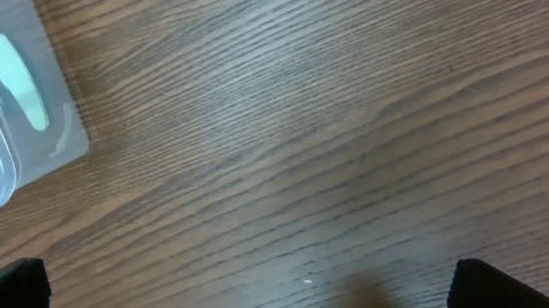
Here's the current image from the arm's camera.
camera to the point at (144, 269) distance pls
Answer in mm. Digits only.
306
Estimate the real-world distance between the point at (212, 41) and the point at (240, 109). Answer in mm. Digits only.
47
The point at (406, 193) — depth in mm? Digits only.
278
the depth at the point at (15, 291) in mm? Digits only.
81
